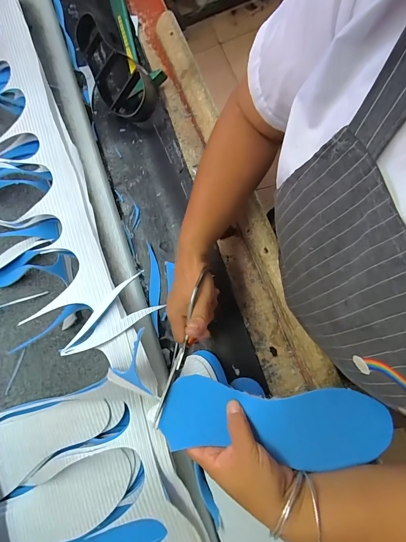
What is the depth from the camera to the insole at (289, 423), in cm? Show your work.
Edge pixels: (162, 414), (393, 437)
Real size parallel to the image plane ≈ 26.0 cm
Size in the image = √((393 − 162)² + (437 − 414)²) = 232 px
Focal length ≈ 290 px
Depth = focal length × real size ÷ size in the image = 290 × 26.0 ÷ 232 = 32.5 cm
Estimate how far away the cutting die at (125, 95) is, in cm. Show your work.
Edge pixels: (76, 26), (153, 112)
Real size parallel to the image plane ≈ 21.6 cm
Size in the image = √((153 − 76)² + (112 − 26)²) = 115 px
Depth = focal length × real size ÷ size in the image = 290 × 21.6 ÷ 115 = 54.5 cm
